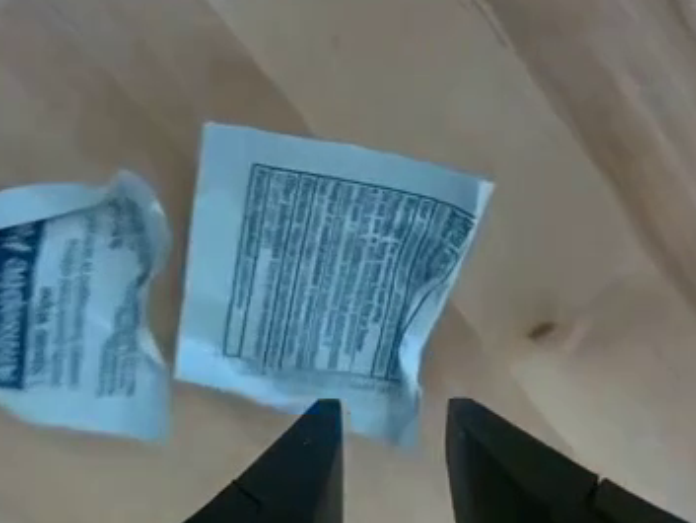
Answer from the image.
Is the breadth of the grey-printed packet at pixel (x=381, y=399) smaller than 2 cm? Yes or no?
no
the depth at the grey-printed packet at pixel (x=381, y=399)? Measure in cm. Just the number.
11.6
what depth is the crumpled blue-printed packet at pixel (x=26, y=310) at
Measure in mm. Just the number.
103
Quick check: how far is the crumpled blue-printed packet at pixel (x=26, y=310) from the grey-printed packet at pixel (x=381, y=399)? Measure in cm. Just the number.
6.2
